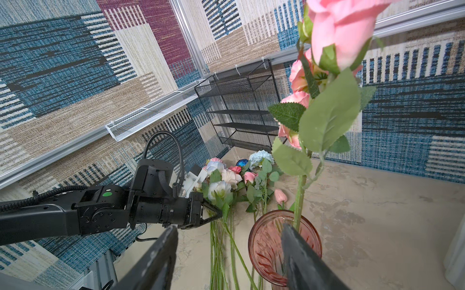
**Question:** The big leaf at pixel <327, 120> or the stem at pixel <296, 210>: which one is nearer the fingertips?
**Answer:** The big leaf.

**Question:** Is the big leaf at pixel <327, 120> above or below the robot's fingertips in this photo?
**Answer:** Above.

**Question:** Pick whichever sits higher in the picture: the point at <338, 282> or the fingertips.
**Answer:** The fingertips.

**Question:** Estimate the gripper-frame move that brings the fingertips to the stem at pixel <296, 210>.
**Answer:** Right by 9.6 cm, down by 10.1 cm and forward by 11.1 cm.

